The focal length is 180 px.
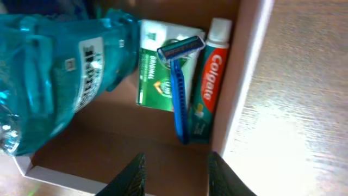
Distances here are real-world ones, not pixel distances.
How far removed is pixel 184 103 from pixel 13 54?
13.6cm

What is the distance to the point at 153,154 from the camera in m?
0.227

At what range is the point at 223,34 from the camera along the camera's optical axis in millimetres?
152

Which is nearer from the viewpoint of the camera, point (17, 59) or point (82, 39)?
point (17, 59)

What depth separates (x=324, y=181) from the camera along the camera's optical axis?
22.5 centimetres

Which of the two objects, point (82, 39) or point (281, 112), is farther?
point (281, 112)

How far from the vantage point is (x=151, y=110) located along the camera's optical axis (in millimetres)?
224

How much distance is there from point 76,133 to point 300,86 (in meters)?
0.281

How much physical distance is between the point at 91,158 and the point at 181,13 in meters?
0.192

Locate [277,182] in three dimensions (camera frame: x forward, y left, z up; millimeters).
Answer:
(240, -145, -117)

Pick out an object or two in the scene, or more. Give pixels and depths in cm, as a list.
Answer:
- mouthwash bottle (60, 71): 8.6 cm
- green packet (155, 71): 17.0 cm
- razor (179, 93): 17.2 cm

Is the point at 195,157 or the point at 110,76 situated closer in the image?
the point at 110,76

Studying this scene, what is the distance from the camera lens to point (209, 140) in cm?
22.1

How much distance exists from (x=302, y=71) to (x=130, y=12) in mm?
180

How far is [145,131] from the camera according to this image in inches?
9.46

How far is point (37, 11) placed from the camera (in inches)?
4.80

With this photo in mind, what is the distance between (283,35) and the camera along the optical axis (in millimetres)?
161

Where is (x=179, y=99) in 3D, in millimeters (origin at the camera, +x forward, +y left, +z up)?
(175, -7, -2)
